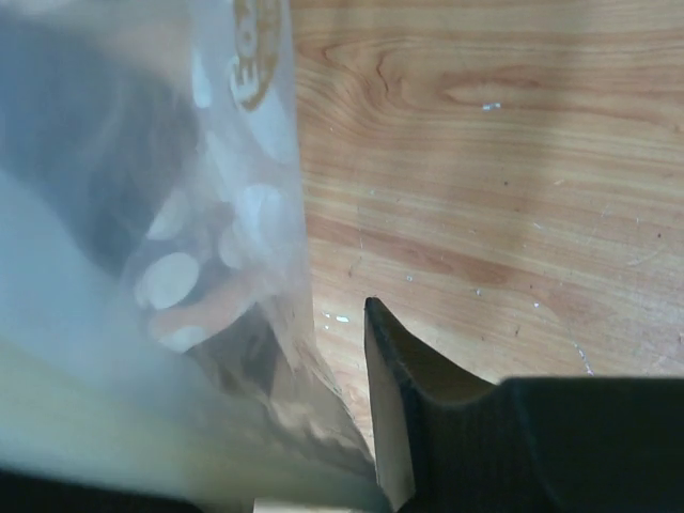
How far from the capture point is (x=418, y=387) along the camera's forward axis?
0.233 feet

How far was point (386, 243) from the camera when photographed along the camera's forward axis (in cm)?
25.1

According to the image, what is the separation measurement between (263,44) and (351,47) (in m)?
0.067

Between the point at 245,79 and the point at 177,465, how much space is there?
279 millimetres

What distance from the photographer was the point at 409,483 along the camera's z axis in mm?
66

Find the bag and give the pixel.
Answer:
(161,268)

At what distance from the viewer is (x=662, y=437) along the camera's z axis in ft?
0.100

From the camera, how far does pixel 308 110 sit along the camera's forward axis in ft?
0.889

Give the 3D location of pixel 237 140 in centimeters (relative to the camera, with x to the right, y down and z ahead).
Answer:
(-7.2, -8.1, 29.7)

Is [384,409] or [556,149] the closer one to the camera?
[384,409]

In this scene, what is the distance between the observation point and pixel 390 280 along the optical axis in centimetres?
25.2

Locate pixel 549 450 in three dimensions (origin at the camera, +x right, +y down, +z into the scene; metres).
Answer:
(0.015, 0.014, 0.030)

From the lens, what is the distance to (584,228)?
0.656ft

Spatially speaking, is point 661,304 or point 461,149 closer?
point 661,304

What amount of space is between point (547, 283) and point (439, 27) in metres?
0.149

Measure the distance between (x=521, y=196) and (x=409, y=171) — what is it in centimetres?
6.2

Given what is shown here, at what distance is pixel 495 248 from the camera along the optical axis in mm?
221
